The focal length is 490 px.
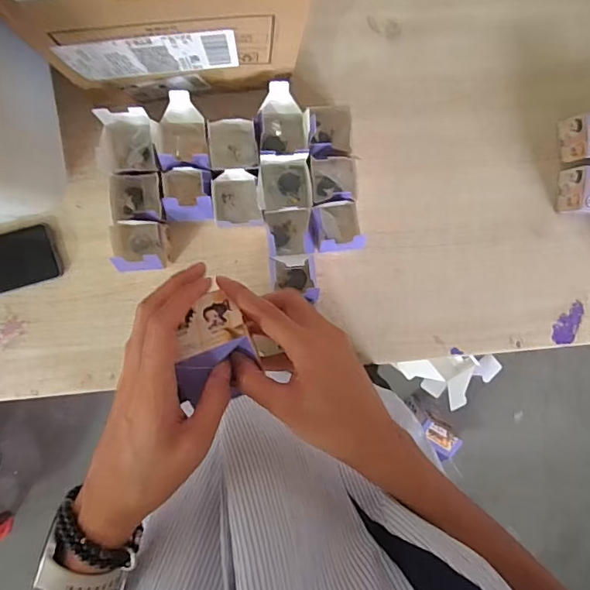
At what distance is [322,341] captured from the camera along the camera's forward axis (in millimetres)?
341

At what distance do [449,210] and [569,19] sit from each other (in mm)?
308

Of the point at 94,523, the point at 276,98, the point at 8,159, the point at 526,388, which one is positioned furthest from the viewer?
the point at 526,388

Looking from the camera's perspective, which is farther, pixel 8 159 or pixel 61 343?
pixel 61 343

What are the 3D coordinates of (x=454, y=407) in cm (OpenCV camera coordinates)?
(42.7, 30.1, 130.9)

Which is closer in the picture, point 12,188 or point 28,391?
point 12,188

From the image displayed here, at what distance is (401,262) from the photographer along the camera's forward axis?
2.326 feet

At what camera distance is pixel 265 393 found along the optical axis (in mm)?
340

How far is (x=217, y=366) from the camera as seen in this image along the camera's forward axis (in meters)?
0.341

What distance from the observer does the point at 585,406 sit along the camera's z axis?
1.576m

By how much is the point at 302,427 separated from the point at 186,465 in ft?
0.261

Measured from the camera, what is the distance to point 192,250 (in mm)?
679

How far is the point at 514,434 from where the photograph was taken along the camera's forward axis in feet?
5.207

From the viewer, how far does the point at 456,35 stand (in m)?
0.685

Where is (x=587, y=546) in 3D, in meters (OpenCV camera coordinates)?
(0.975, 0.838, 1.636)

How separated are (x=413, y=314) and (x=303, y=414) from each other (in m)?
0.422

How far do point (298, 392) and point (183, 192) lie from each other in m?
0.393

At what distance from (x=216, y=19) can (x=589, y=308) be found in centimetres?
65.7

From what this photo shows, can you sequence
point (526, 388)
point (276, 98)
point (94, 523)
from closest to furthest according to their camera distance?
point (94, 523) → point (276, 98) → point (526, 388)

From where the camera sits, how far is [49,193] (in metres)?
0.516

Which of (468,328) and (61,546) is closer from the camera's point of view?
(61,546)

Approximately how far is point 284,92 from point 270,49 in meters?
0.081

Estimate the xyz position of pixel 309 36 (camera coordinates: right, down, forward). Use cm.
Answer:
(1.9, -35.0, 66.5)
